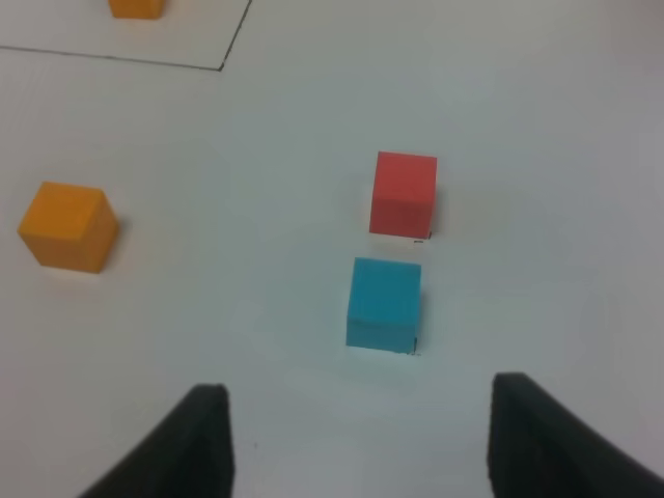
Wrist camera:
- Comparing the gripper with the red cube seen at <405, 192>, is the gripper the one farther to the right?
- No
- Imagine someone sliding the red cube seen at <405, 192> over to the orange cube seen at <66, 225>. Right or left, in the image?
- Left
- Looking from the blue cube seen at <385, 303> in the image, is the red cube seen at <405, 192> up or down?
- Up
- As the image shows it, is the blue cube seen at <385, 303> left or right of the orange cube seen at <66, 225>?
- Right
